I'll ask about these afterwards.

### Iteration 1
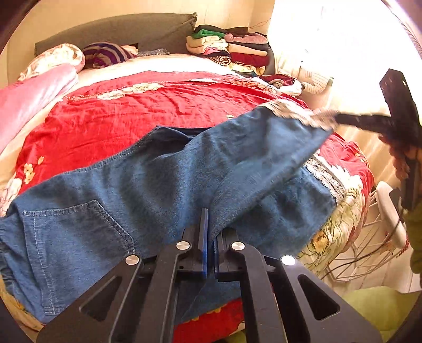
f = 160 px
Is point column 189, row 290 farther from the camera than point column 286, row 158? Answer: No
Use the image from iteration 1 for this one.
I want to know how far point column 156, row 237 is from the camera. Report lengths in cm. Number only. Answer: 12.2

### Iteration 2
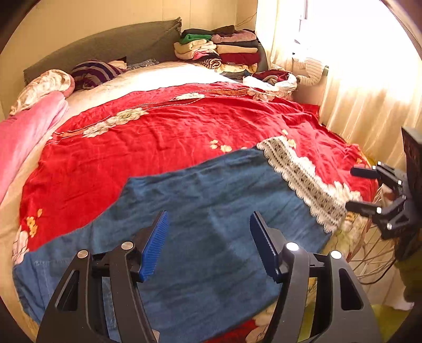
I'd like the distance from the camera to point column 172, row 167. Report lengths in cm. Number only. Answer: 26.9

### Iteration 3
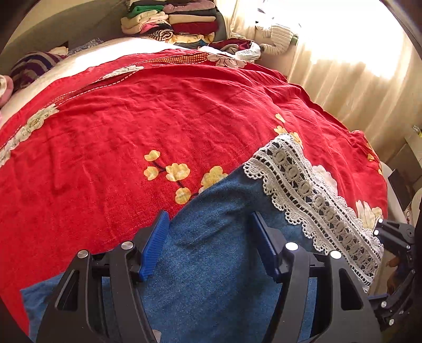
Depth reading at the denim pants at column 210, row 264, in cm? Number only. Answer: 9.0
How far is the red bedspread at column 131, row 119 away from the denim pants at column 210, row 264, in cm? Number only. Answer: 18.3
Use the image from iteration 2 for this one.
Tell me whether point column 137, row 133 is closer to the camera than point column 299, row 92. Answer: Yes
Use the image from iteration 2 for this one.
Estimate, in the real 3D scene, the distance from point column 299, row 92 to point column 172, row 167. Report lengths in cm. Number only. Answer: 166.1
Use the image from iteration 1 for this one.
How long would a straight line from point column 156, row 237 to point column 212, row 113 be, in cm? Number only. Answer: 28.3
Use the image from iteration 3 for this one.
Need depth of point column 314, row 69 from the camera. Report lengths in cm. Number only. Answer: 92.1
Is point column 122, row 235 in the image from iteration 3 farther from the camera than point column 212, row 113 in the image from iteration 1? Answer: No
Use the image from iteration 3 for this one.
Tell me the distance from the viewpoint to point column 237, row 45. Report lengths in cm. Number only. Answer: 109.2
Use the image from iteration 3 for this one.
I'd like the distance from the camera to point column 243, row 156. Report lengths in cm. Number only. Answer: 15.3
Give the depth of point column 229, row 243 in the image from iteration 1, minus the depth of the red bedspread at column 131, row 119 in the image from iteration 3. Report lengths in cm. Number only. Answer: -9.5
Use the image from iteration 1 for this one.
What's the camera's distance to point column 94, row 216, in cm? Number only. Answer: 11.9
